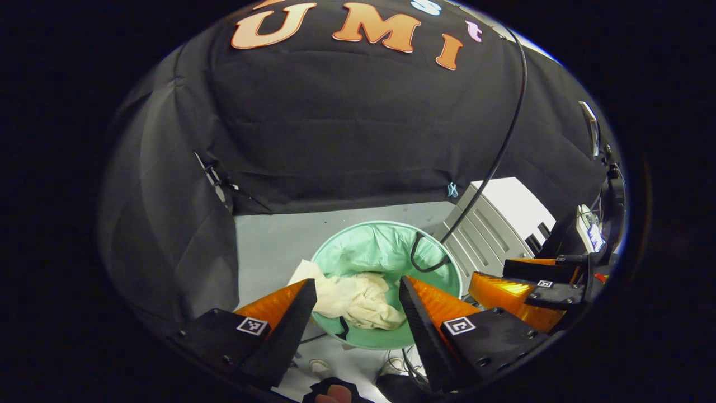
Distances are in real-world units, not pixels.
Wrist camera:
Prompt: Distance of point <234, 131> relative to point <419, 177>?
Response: roughly 948 mm

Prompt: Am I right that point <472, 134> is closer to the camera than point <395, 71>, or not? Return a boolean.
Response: false

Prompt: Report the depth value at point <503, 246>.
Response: roughly 464 mm

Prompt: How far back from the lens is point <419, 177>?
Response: roughly 937 mm

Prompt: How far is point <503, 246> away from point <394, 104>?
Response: roughly 735 mm

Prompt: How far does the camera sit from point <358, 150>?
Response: roughly 749 mm

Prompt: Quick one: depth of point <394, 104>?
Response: roughly 600 mm

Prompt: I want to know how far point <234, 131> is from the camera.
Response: roughly 552 mm

